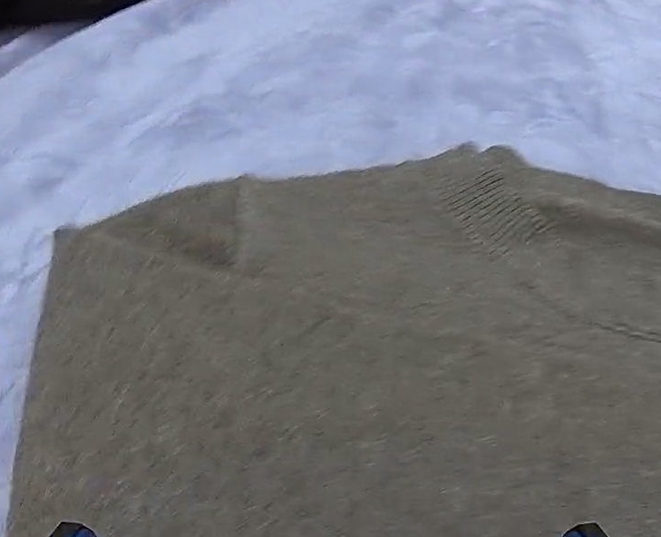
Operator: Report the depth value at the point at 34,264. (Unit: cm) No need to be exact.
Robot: Depth: 22 centimeters.
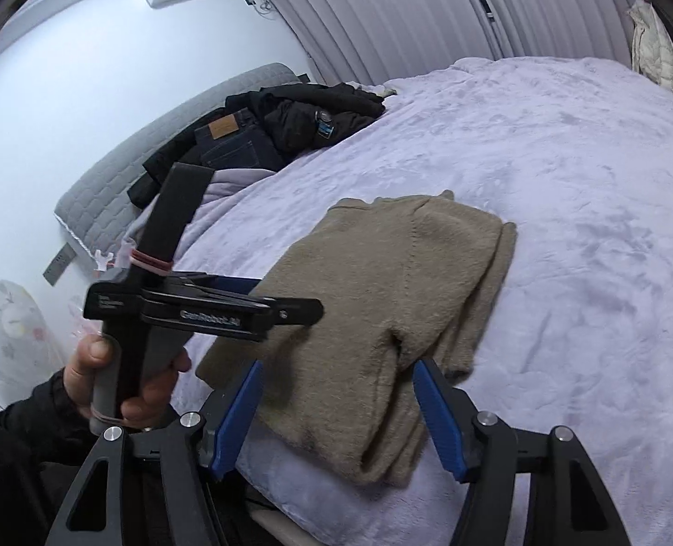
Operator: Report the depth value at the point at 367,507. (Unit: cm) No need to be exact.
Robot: Depth: 13 centimeters.
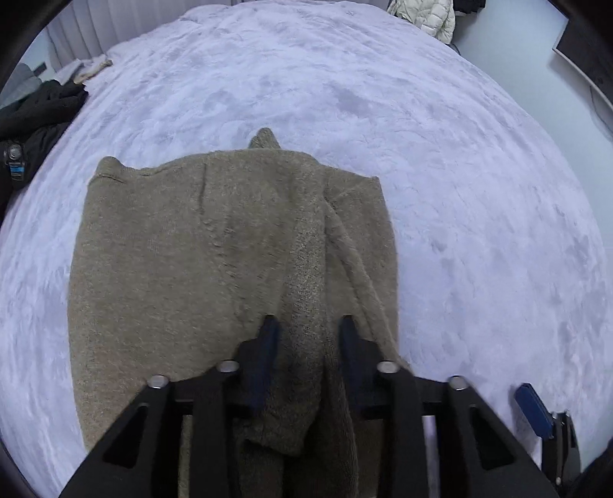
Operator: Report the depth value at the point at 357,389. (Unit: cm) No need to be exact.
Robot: Depth: 7 centimeters.
